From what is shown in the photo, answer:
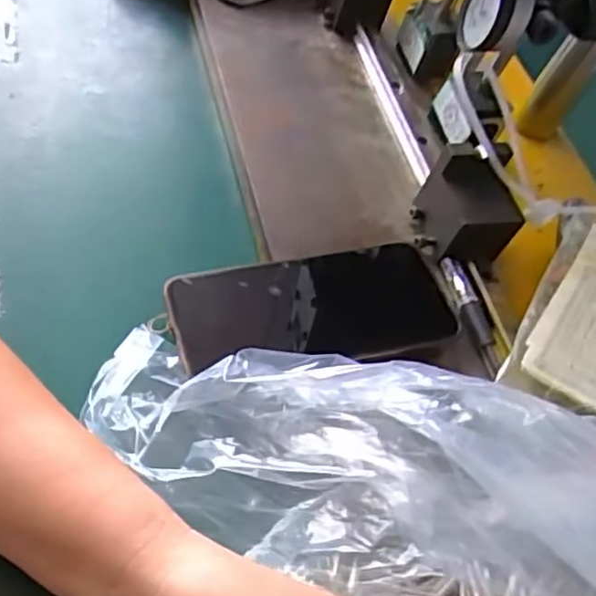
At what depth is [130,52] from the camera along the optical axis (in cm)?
55.8

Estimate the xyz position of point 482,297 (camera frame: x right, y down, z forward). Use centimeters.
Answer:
(10.2, 0.4, 43.0)

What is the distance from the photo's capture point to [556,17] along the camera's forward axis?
1.427 ft

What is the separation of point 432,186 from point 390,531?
0.242 metres

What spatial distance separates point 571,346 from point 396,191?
15.3 cm

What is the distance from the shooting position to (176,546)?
0.772 ft

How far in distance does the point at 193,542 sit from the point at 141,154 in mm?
325

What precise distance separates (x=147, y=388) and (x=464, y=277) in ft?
0.678

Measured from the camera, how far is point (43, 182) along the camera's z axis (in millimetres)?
446

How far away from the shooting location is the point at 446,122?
0.527 meters

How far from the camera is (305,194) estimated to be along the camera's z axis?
456mm

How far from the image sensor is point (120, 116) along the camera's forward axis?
504 mm

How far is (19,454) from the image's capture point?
0.249 m

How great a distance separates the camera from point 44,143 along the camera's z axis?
46.9 centimetres

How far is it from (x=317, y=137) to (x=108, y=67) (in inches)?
7.28

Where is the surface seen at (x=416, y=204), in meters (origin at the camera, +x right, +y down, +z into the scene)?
(0.068, -0.055, 0.469)

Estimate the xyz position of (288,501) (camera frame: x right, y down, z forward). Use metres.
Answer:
(-0.006, 0.107, 0.332)
